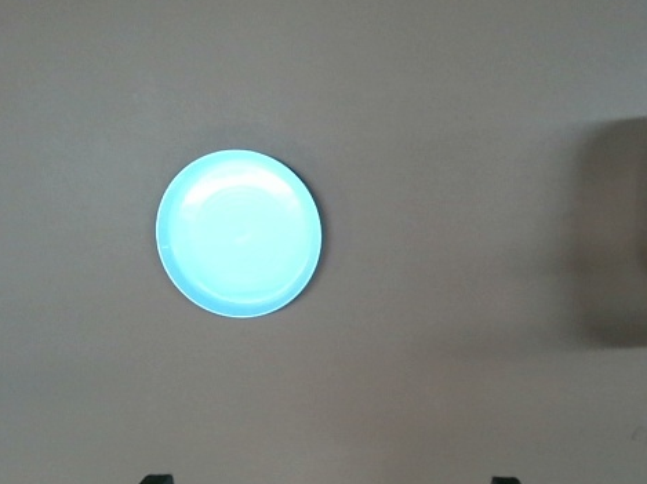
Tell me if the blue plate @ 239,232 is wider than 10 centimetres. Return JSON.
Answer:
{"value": true}
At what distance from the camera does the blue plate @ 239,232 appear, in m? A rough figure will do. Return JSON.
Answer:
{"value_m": 0.60}
